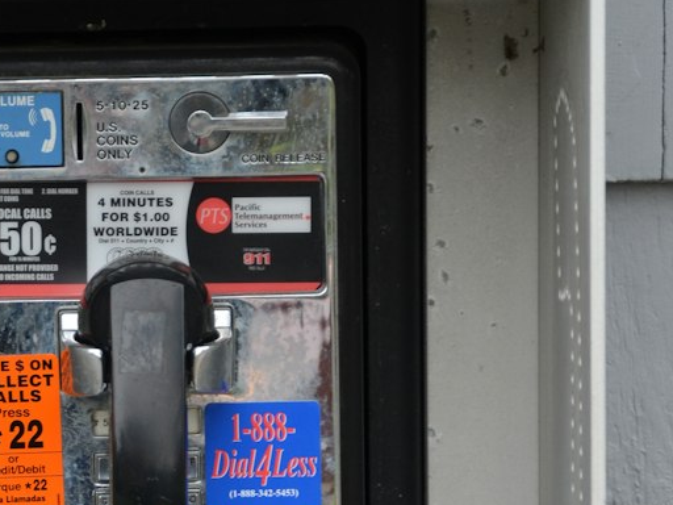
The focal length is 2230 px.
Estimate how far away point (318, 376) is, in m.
0.960
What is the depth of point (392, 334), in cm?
98.7
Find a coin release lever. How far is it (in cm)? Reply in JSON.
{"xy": [217, 122], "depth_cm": 95.8}
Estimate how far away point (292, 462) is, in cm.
96.1
